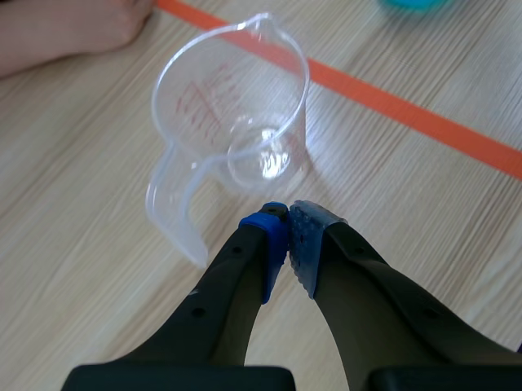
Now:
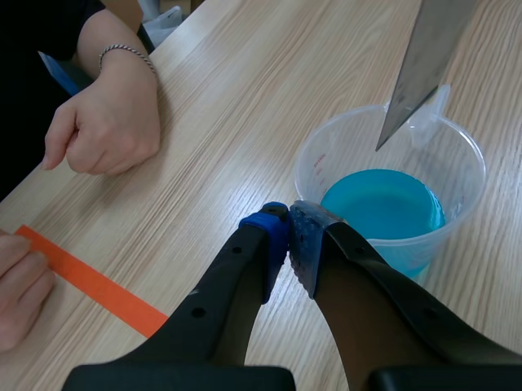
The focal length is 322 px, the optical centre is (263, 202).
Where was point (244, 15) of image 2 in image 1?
out of view
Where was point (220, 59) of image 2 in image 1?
out of view
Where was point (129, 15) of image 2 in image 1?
out of view
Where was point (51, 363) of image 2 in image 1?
[154, 55]
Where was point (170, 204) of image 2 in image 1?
out of view
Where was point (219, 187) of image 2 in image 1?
out of view
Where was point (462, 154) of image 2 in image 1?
out of view
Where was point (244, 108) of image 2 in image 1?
out of view
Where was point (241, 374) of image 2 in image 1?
on the gripper
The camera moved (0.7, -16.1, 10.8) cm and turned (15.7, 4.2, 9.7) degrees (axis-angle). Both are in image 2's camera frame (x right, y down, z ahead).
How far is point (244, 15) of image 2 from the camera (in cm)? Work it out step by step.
In image 1: out of view, so can't triangulate
Estimated depth ≈ 47.8 cm
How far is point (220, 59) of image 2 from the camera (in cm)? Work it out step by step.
In image 1: out of view, so can't triangulate
Estimated depth ≈ 42.6 cm
